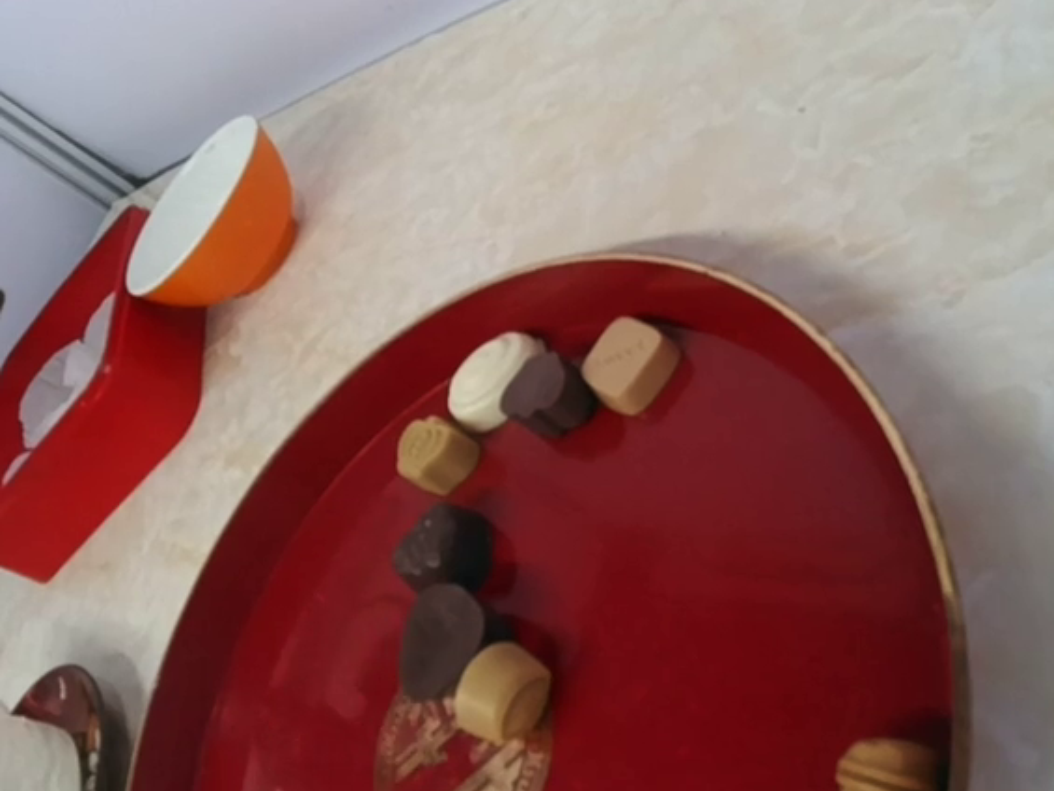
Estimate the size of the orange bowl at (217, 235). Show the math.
Physical size ≈ 9.9 cm
Edges: (166, 302), (278, 153)
Size in pixels = √((278 - 166)² + (302 - 153)²) = 186 px
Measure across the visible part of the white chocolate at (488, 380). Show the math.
Physical size ≈ 3.5 cm
Edges: (464, 426), (514, 333)
Size in pixels = √((514 - 464)² + (426 - 333)²) = 106 px
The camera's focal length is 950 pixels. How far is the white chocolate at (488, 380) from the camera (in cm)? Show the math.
Depth = focal length × physical size / size in pixels = 950 × 3.5 / 106 = 31.4 cm
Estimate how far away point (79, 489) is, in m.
0.49
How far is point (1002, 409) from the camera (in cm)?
20.8
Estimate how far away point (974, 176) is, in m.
0.24
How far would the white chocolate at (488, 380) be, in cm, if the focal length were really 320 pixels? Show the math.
Depth = focal length × physical size / size in pixels = 320 × 3.5 / 106 = 10.6 cm
